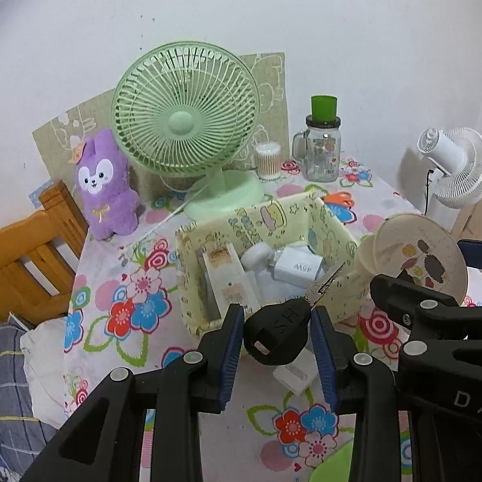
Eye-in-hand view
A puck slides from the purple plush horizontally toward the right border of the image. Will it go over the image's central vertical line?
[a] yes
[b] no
[a] yes

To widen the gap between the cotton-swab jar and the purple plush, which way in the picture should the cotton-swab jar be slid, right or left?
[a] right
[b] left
[a] right

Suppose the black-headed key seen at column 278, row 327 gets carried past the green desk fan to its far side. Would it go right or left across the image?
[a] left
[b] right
[a] left

